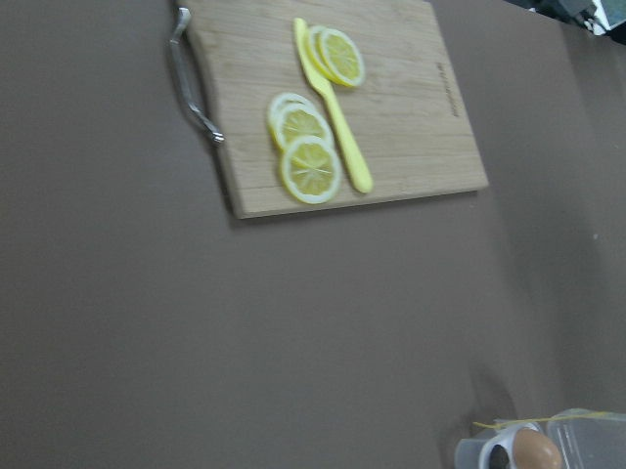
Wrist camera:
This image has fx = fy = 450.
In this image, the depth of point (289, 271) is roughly 37.9 cm.
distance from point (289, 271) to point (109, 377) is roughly 15.5 cm
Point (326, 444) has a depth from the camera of 36.1 cm.
